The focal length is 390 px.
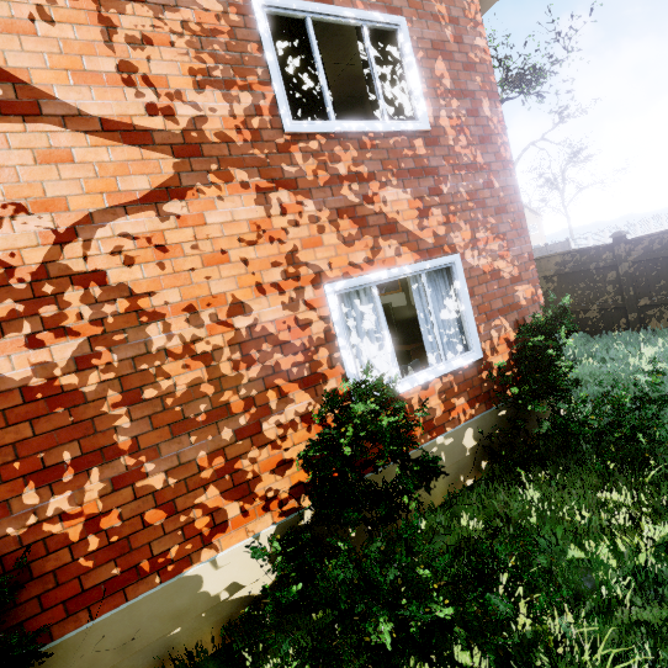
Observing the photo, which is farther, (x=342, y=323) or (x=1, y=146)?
(x=342, y=323)

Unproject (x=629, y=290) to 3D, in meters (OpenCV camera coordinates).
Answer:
(6.87, -1.03, 8.81)

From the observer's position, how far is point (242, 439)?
12.3 feet

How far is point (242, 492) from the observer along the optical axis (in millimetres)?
3744

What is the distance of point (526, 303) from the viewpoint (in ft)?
18.4

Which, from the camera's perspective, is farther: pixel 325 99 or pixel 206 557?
pixel 325 99

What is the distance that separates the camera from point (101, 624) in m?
3.25

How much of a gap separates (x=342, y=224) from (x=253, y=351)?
5.49 feet

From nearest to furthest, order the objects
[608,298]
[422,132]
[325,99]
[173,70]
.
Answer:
[173,70]
[325,99]
[422,132]
[608,298]

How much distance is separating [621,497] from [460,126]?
4.74 meters

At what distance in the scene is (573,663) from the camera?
2.48 meters

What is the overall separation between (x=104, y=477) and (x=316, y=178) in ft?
11.0

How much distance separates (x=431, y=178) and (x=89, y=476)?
470cm

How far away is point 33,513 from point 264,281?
99.0 inches

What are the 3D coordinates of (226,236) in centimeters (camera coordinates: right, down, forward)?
(-100, -93, 372)

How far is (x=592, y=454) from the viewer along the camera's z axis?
4756 mm

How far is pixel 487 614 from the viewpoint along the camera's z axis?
3173 mm

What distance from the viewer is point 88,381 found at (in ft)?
10.6

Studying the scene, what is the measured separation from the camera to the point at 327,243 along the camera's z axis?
4182 millimetres

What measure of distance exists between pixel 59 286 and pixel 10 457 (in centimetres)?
129

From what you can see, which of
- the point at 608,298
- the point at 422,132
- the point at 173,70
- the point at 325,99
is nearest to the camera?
the point at 173,70

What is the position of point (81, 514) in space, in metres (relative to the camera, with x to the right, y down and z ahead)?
(-1.93, 1.38, 3.20)

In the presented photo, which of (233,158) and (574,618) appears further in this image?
(233,158)
